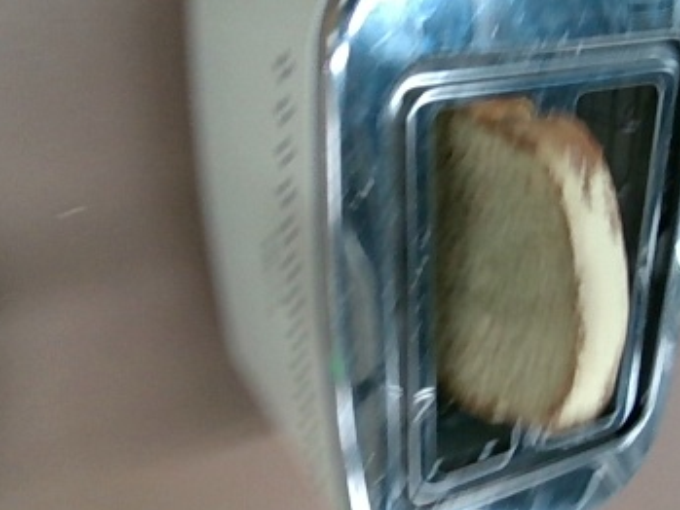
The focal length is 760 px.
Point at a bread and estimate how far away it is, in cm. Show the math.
Position in the image: (532, 277)
Opposite edges: (531, 104), (531, 423)
Span in pixels = 423 - 104 = 319 px
True span ~ 9.9 cm
Distance = focal length * true span / span in pixels = 760 * 9.9 / 319 = 23.6 cm
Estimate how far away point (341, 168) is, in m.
0.211
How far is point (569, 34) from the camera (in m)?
0.224
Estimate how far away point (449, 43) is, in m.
0.207
